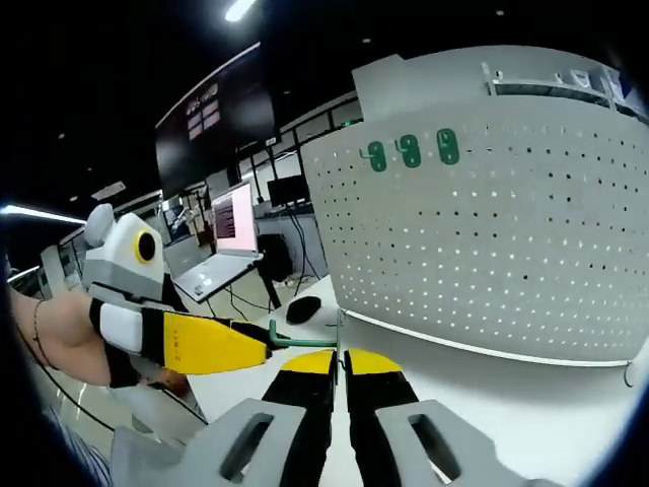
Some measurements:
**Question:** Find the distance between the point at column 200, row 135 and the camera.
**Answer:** 512mm

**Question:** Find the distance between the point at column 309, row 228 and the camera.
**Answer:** 2288mm

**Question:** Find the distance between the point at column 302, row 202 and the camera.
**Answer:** 3085mm

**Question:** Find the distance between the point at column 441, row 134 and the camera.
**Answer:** 209mm

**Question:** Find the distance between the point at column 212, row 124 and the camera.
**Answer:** 488mm

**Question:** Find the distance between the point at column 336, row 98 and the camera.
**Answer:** 3272mm

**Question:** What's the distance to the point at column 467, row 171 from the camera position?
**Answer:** 207mm

